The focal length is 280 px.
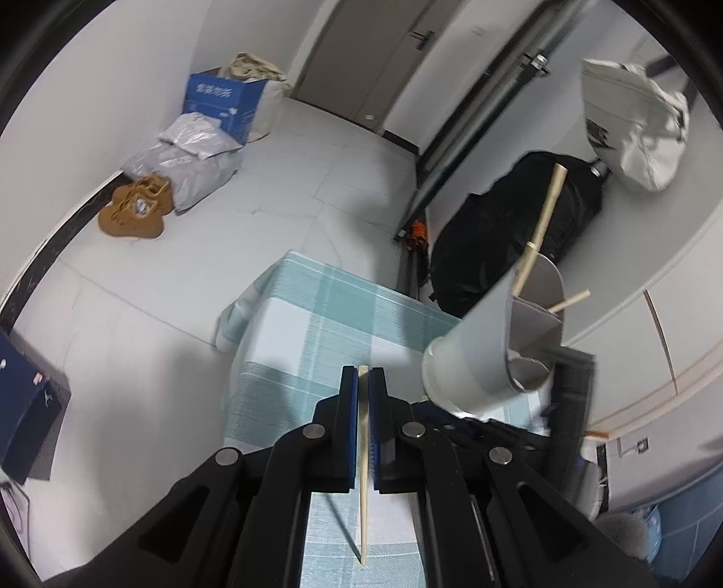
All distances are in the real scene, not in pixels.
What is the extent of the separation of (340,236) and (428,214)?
54.9 centimetres

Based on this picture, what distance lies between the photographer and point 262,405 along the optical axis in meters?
0.210

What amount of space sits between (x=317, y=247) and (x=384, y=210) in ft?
1.685

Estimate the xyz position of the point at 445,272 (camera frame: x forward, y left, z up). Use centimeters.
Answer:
(62.1, -19.7, 8.8)

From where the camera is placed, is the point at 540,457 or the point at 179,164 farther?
the point at 179,164

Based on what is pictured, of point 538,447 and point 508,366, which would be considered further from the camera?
point 508,366

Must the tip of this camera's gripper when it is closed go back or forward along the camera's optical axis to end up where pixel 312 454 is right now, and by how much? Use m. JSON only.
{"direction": "back", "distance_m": 0.061}

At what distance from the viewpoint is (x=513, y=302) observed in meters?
0.219

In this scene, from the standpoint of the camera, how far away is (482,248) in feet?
1.695

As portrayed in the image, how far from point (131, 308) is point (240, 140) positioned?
2.943ft

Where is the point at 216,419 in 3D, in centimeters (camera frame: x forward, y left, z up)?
(52.3, 32.0, -24.3)

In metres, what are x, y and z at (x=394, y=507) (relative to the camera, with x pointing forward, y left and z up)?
(0.207, -0.031, -0.181)

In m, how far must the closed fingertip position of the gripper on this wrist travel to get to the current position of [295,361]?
0.133

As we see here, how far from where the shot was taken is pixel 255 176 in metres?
1.024

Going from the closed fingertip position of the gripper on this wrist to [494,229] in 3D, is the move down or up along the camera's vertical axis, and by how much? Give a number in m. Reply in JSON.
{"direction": "up", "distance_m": 0.196}

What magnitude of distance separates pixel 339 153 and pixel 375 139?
659 millimetres

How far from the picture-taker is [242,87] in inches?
28.48

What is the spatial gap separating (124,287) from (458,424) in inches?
31.70

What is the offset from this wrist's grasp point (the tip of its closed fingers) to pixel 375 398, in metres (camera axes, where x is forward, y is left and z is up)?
(-0.037, -0.005, 0.004)

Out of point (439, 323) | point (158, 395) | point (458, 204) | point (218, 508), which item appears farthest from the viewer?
point (458, 204)

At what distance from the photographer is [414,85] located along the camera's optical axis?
1.665 meters

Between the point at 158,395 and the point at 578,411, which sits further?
the point at 158,395

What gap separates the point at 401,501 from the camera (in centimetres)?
21.3

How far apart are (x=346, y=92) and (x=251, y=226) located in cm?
178.6

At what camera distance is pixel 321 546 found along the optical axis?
16.1cm

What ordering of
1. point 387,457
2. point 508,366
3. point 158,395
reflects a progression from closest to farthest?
point 387,457, point 508,366, point 158,395

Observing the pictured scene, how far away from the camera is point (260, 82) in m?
0.806
